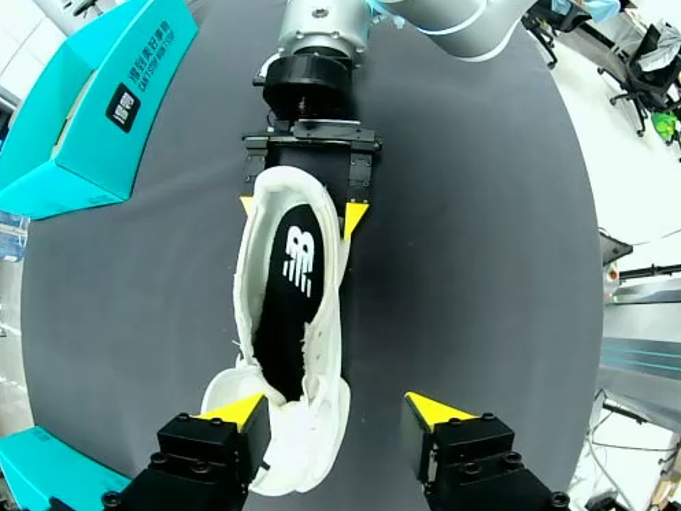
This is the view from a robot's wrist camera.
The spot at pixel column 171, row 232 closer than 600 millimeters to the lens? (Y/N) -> Y
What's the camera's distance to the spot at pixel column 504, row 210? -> 303 millimeters from the camera.
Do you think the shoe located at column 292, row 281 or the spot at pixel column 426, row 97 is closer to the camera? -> I'd say the shoe located at column 292, row 281.
